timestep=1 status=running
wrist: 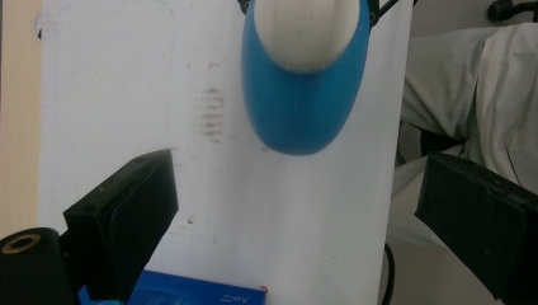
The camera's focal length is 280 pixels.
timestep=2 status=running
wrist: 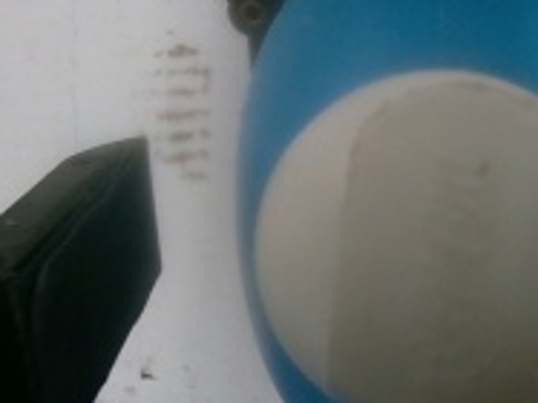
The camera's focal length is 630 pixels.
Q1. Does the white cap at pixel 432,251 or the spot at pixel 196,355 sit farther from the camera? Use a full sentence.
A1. In this photo, of the white cap at pixel 432,251 and the spot at pixel 196,355, the more distant one is the spot at pixel 196,355.

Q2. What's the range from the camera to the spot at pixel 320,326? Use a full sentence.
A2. Looking through the camera, the spot at pixel 320,326 is about 4.8 cm away.

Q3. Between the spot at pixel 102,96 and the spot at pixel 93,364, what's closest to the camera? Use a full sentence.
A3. Of the spot at pixel 102,96 and the spot at pixel 93,364, nearest the camera position is the spot at pixel 93,364.

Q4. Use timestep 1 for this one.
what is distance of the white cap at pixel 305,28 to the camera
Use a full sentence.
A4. Looking through the camera, the white cap at pixel 305,28 is about 8.3 cm away.

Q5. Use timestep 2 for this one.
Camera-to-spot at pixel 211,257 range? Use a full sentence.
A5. The camera's distance to the spot at pixel 211,257 comes out to 34.6 cm.

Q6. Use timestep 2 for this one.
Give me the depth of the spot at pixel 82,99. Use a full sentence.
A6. The camera sees the spot at pixel 82,99 at a depth of 35.0 cm.

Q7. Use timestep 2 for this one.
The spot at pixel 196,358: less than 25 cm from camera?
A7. no

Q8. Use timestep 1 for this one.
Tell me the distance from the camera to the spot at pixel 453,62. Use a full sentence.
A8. The estimated depth of the spot at pixel 453,62 from the camera is 42.6 cm.

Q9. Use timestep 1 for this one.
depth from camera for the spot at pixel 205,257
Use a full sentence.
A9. In camera coordinates, the spot at pixel 205,257 has a depth of 37.8 cm.

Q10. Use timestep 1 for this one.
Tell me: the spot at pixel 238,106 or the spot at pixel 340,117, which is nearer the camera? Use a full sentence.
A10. Of the two, the spot at pixel 238,106 and the spot at pixel 340,117, the one nearest the camera is the spot at pixel 340,117.

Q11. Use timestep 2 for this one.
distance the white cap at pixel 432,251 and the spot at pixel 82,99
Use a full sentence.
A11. The actual distance between the white cap at pixel 432,251 and the spot at pixel 82,99 is close to 33.2 cm.

